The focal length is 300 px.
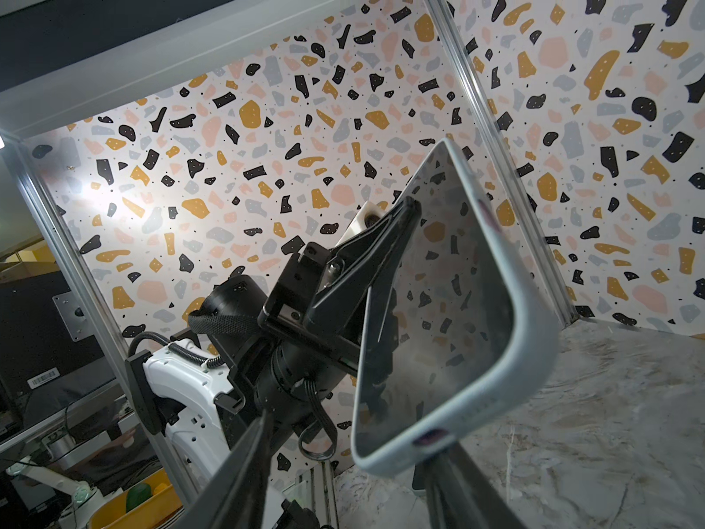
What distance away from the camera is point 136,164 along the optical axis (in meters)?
0.69

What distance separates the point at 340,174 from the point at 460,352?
73.6 cm

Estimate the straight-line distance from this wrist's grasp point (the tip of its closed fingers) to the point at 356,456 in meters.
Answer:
0.008

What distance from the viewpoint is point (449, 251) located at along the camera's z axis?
0.326ft

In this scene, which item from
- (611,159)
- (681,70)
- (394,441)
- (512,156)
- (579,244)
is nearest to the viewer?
(394,441)

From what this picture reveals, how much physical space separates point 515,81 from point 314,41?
0.50m

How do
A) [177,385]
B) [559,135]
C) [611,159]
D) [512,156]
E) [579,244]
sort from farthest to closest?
1. [512,156]
2. [579,244]
3. [559,135]
4. [611,159]
5. [177,385]

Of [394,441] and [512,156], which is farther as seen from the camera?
[512,156]

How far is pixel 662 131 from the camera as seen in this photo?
49.2cm

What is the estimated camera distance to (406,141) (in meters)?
0.79

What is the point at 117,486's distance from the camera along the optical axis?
1080mm

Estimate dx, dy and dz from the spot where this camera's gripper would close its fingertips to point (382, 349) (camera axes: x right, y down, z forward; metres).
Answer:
(0.014, -0.020, 0.016)

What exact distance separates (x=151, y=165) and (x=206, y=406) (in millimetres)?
621

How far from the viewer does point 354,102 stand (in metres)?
0.77

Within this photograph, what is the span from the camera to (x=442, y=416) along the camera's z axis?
0.07 metres

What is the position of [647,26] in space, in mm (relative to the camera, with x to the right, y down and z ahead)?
(450, -340, 458)

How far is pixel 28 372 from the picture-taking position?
2.061ft

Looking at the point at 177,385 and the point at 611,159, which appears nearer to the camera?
the point at 177,385

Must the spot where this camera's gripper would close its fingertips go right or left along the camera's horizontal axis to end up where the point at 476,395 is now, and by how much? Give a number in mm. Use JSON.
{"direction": "right", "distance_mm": 28}

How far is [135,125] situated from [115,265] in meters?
0.31

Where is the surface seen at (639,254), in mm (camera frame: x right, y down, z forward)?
(575, -20, 605)

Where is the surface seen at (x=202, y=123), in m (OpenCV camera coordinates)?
(-0.368, -0.324, 0.718)

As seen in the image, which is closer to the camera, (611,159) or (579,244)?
(611,159)

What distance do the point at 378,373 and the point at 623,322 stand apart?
0.86 meters

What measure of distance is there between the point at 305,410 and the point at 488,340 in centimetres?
20.7

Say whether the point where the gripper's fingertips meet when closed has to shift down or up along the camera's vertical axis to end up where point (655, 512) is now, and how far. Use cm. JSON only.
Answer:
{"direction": "down", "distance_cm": 22.3}

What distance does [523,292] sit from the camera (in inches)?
2.44
